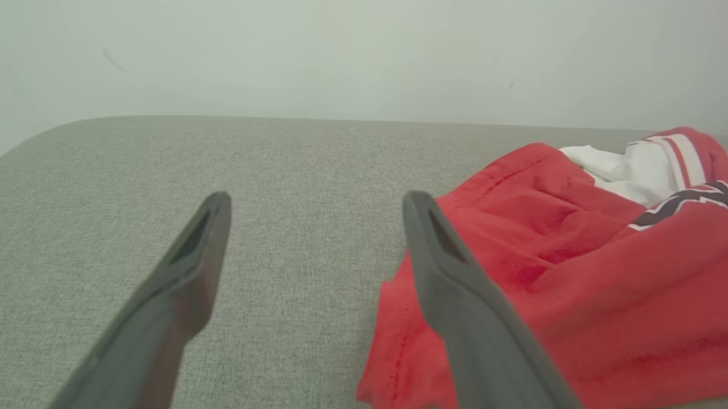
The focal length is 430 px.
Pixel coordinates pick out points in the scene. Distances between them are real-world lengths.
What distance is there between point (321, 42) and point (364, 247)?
40.8 cm

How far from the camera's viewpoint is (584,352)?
209mm

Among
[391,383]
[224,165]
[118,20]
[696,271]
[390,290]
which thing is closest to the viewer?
[391,383]

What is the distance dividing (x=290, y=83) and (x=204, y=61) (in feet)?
0.417

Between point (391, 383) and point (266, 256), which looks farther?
point (266, 256)

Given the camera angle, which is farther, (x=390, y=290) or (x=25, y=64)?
(x=25, y=64)

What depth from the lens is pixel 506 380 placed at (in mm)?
68

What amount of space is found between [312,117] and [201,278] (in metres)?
0.580

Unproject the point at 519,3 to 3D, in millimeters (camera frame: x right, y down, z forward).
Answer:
(207, -271, 587)

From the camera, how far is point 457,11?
1.918ft

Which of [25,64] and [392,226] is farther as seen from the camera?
[25,64]

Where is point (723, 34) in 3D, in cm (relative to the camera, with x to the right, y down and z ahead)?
(50.4, -23.9, 63.1)

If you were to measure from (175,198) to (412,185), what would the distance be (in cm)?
18.2

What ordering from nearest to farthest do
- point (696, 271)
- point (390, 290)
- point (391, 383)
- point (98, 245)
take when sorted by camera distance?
point (391, 383) → point (390, 290) → point (696, 271) → point (98, 245)

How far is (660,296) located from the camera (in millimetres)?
223

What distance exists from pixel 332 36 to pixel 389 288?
1.552 feet

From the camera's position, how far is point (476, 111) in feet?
2.161

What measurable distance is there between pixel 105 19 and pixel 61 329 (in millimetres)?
507

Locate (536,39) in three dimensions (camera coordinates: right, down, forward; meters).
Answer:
(0.238, -0.230, 0.613)

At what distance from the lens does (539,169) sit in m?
0.336

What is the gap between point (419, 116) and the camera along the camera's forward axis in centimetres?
65.4

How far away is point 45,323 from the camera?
0.209m

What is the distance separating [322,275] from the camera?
9.96 inches
